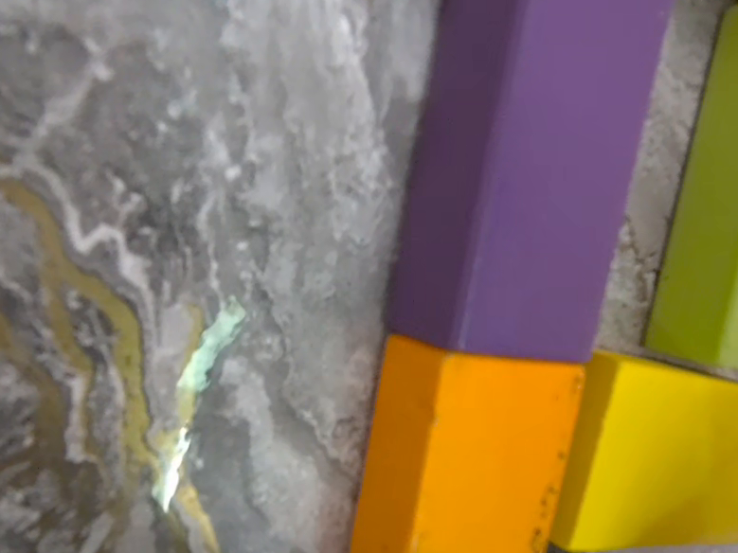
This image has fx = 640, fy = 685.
As the crow flies, the surface at x=543, y=73 to the surface at x=707, y=281 is 60 mm.
In this image, the depth of the surface at x=535, y=44 is roughly 82 mm.
The camera sees the surface at x=514, y=210 at a depth of 84 mm.
The distance between the camera and the surface at x=543, y=73 comes out to 84 mm.
The surface at x=514, y=210 lies at a distance from the surface at x=315, y=312 of about 28 mm.
The distance of the surface at x=655, y=213 from the surface at x=583, y=188 is about 43 mm.
The surface at x=583, y=188 is at a depth of 91 mm.
